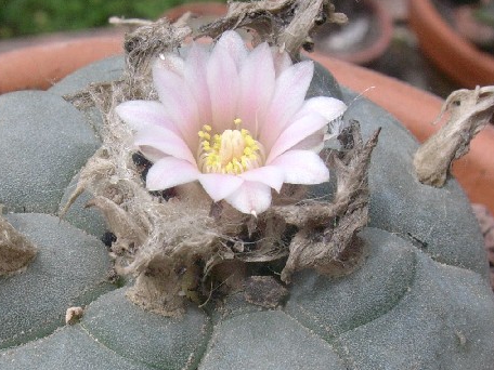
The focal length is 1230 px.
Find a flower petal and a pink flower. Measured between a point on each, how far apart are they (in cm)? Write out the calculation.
Flower petal: pixel (222, 86), depth ≈ 13.8 cm
Pink flower: pixel (233, 122), depth ≈ 14.0 cm
Gap across the image ≈ 0.4 cm
Depth gap = 14.0 − 13.8 = 0.2 cm
Straight-line distance = √(gap across the image² + depth gap²) = √(0.4² + 0.2²) = 0.4 cm
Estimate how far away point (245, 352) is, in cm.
13.2
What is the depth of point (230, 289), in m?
0.137
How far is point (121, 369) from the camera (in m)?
0.131
